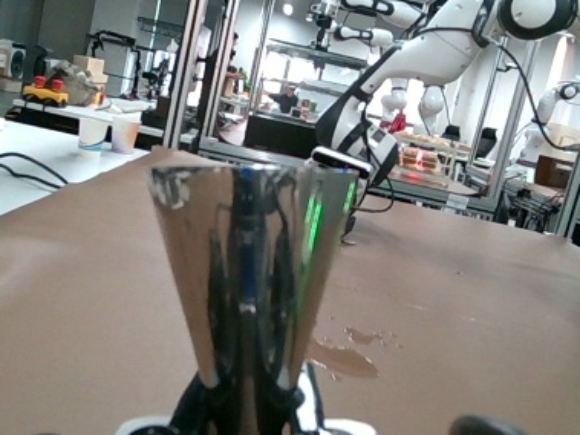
The camera is separated from the metal cup at column 247, row 278 by 11.0 cm.
The camera is separated from the point at column 86, row 385 by 42.2 cm.
Between the point at column 531, row 296 and the point at column 412, row 421, the more distant from the lens is the point at column 531, row 296.
The z-distance from the camera to the point at column 77, row 349 is 46.8 cm.
Along the camera's viewing axis, the point at column 54, row 366 is 43.8 cm out.
The estimated depth of the point at column 279, row 209 from the camera is 10.8 cm.
As the crow flies, the metal cup at column 247, row 278 to the point at column 86, row 385 is 35.6 cm.
In this image, the depth of the point at column 406, row 377 is roughly 55.6 cm.
